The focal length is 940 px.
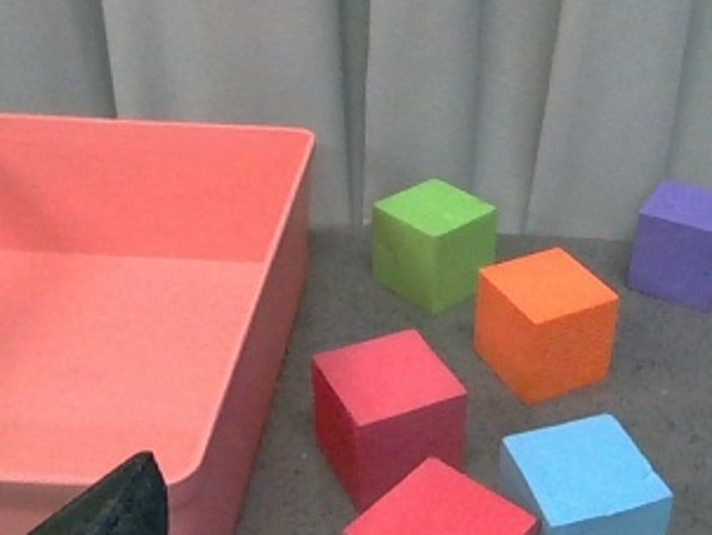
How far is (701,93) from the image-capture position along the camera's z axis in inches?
26.20

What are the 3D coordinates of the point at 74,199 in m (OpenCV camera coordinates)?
(-0.191, -0.046, 0.673)

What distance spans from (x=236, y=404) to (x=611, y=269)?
347 millimetres

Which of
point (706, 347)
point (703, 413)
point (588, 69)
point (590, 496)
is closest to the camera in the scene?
point (590, 496)

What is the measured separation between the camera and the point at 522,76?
2.227 feet

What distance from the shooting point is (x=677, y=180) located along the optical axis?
701mm

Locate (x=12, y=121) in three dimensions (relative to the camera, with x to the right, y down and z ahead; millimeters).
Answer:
(-222, -95, 649)

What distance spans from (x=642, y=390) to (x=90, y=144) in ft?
1.288

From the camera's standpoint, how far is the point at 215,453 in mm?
394

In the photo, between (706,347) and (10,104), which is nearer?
(706,347)

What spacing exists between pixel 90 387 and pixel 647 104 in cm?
41.6

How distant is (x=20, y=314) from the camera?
631 millimetres

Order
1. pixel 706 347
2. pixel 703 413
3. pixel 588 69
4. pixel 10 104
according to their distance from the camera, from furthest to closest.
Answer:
1. pixel 10 104
2. pixel 588 69
3. pixel 706 347
4. pixel 703 413

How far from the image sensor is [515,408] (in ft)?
1.781

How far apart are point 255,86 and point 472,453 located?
0.321 m

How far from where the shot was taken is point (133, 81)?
2.302 ft

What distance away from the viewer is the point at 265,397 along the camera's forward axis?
20.44 inches

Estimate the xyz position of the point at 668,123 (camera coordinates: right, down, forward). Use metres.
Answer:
(0.227, -0.105, 0.667)

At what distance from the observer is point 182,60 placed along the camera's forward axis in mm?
689

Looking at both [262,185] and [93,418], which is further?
[262,185]

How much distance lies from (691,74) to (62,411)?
0.476 meters

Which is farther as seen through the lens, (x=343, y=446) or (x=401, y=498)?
(x=343, y=446)

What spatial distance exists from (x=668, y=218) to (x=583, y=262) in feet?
0.291
